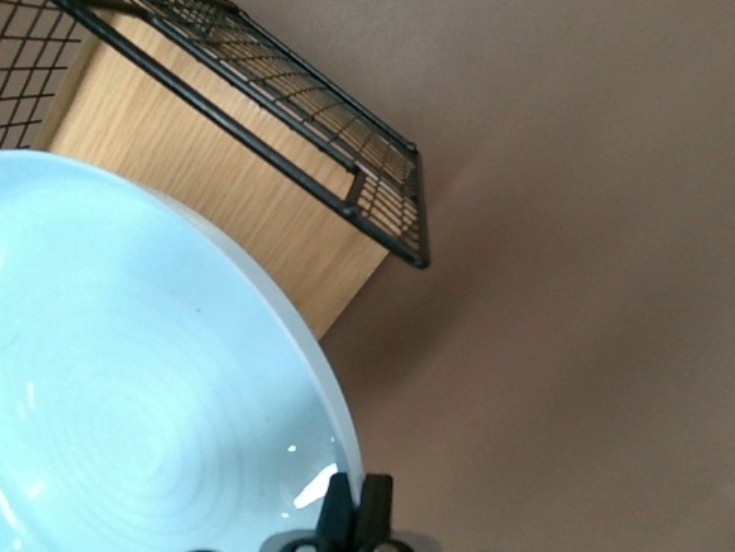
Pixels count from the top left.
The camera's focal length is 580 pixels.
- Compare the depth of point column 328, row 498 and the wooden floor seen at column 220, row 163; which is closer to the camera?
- point column 328, row 498
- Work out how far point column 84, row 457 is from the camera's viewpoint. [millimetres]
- about 204 mm
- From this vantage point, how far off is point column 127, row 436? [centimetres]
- about 19.4 cm
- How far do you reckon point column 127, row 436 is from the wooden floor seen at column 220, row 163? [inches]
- about 4.8 in
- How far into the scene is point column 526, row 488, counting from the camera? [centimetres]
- about 49.4 cm
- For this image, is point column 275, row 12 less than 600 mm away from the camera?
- yes
